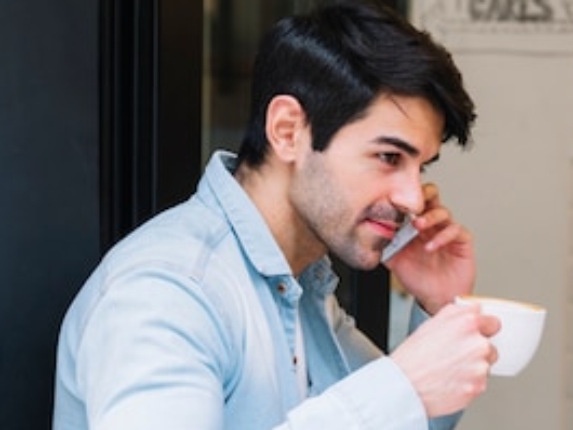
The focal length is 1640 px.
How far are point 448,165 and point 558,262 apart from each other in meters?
0.40

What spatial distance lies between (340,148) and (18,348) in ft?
1.48

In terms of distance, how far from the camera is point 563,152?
4171mm

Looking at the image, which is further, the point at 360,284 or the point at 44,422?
the point at 360,284

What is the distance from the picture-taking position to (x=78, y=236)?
80.9 inches

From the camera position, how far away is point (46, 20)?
6.51 ft

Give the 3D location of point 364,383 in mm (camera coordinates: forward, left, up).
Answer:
(1670, -79, -172)

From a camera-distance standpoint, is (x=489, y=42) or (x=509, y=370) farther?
(x=489, y=42)

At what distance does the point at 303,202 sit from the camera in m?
2.00

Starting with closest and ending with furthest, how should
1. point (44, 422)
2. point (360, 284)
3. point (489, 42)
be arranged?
point (44, 422)
point (360, 284)
point (489, 42)

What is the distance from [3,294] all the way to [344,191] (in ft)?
1.37

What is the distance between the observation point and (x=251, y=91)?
2.18m

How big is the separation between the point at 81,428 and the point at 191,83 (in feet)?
1.75

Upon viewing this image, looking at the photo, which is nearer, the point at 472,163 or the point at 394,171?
the point at 394,171

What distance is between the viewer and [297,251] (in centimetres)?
206

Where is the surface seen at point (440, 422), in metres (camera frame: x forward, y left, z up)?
(2.31, -0.22, -0.29)

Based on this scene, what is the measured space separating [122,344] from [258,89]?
0.47 metres

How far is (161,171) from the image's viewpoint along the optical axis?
2152 millimetres

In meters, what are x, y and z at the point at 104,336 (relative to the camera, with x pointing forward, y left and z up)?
(1.74, 0.19, -0.13)

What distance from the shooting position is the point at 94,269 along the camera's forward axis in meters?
2.09

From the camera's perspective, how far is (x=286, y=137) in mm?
1994

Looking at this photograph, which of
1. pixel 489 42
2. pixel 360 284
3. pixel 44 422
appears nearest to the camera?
pixel 44 422

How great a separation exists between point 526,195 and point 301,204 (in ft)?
7.56
